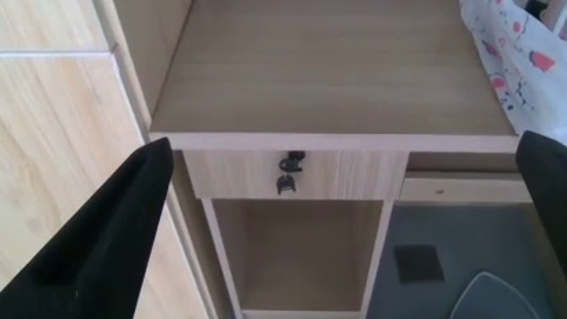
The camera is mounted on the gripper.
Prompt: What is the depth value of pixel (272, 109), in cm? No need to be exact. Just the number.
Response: 53

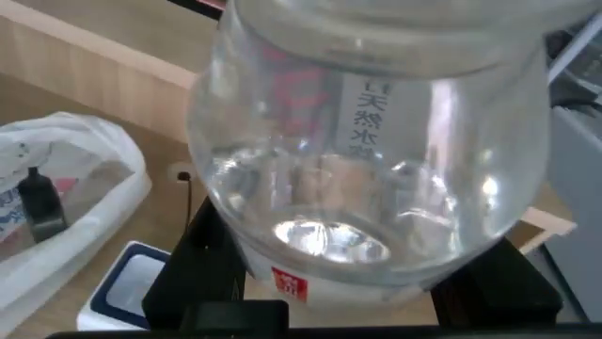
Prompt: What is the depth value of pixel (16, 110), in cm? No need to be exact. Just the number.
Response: 52

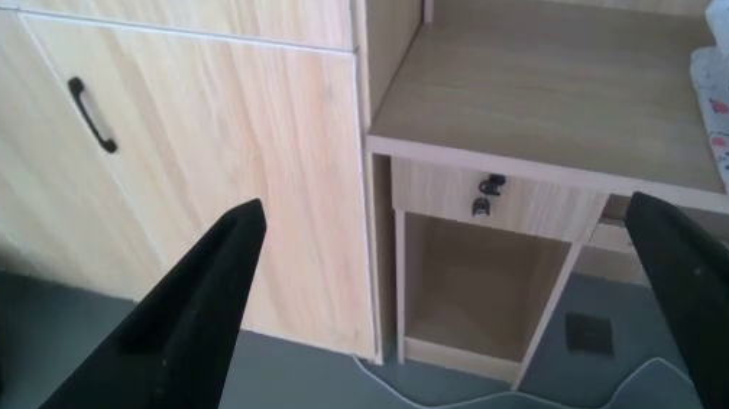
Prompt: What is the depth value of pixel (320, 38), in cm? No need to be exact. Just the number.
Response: 50

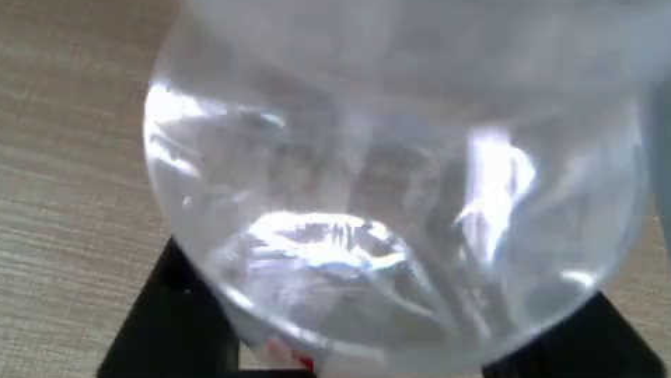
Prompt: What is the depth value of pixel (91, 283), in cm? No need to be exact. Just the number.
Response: 18

